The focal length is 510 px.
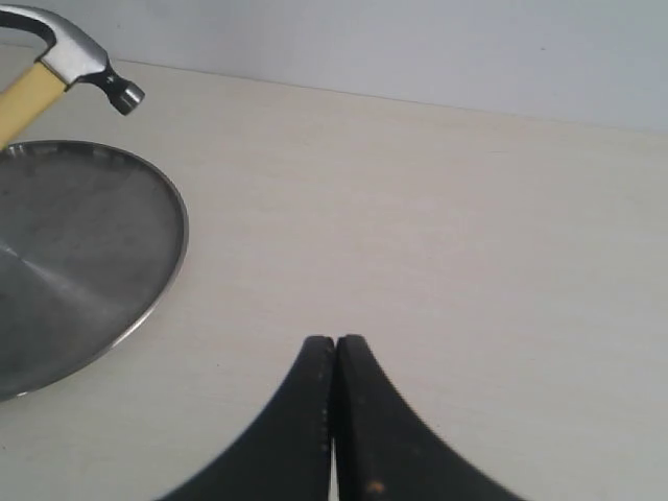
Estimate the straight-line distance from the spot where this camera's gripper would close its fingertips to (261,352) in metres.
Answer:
0.26

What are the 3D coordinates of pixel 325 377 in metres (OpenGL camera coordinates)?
(-0.001, -0.027, -0.095)

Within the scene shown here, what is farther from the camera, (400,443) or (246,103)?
(246,103)

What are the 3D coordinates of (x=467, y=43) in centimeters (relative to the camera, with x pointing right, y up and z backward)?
(14.1, 19.6, -54.3)

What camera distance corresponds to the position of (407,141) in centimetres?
55.6

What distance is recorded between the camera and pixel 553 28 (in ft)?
1.70

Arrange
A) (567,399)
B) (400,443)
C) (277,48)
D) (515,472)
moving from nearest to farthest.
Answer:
(400,443)
(515,472)
(567,399)
(277,48)

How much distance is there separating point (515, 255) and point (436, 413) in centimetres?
17.1

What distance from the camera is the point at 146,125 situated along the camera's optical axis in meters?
0.54

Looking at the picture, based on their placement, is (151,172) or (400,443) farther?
(151,172)

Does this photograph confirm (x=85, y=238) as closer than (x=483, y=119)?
Yes

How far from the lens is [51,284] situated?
393 mm

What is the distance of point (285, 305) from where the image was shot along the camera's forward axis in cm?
39.9

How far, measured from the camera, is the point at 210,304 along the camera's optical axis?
1.296 ft

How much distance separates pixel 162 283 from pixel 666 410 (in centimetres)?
37.4

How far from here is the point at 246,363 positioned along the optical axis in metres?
0.36

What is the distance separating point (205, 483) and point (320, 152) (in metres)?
0.48

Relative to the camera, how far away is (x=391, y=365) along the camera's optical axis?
37.0 centimetres

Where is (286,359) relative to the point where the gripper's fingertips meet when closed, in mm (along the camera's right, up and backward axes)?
(-34, -59, -247)

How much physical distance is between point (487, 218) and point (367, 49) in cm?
23.1

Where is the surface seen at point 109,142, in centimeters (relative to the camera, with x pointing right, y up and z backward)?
(-22.4, 8.8, -52.0)

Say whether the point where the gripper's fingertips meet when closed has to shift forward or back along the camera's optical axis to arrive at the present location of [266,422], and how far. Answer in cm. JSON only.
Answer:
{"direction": "back", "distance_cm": 4.0}

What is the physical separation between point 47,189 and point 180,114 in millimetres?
161

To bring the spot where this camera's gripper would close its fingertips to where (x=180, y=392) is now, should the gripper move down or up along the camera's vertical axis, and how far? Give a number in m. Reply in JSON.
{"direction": "down", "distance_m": 0.075}

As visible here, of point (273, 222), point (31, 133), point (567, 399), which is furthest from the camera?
point (31, 133)

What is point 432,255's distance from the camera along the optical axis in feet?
1.46

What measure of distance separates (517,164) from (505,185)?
4.0 centimetres
